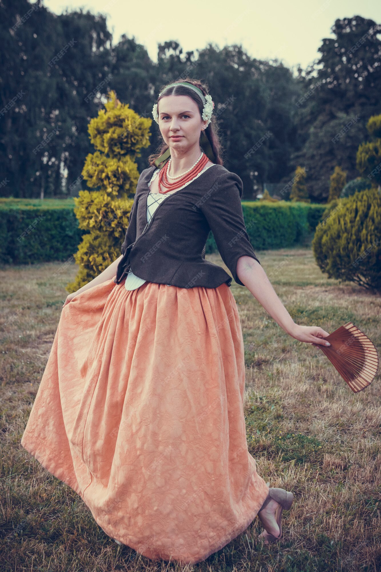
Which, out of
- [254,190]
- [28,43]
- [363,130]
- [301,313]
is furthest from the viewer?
[254,190]

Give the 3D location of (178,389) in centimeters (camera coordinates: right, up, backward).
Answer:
(-5, -38, -163)

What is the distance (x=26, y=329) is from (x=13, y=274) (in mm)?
3978

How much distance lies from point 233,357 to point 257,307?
4800mm

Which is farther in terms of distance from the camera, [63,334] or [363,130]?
[363,130]

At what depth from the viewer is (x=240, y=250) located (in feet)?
5.48

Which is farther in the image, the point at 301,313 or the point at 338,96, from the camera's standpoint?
the point at 338,96

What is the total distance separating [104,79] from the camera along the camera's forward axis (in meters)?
28.6

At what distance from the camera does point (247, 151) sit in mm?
33656

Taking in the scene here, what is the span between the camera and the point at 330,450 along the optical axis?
2744mm

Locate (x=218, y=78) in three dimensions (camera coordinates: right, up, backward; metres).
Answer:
(2.06, 15.07, -32.38)

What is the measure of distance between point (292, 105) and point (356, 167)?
32319 millimetres

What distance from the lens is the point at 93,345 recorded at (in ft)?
6.35

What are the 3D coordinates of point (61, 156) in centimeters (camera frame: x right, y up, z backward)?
(-805, 807, -2777)

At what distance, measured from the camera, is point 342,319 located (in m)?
5.64

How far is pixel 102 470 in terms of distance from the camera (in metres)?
1.75

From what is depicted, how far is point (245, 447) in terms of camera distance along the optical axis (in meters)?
1.79

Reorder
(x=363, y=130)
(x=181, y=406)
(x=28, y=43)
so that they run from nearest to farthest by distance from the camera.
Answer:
(x=181, y=406) < (x=28, y=43) < (x=363, y=130)

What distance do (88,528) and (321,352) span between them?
3186 millimetres

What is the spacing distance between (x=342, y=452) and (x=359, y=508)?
531mm

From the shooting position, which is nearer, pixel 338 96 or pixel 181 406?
pixel 181 406

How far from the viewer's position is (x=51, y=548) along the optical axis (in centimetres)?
193

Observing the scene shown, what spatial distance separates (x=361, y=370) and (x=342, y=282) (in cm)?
722
